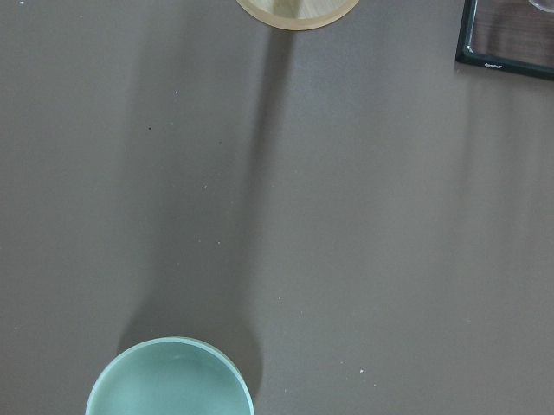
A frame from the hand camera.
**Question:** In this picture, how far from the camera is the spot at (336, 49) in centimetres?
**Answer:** 39.6 centimeters

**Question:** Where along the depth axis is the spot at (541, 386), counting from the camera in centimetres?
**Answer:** 37.3 centimeters

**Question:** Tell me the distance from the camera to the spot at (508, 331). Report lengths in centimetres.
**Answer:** 37.7 centimeters

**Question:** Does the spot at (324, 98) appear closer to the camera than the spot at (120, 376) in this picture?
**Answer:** no

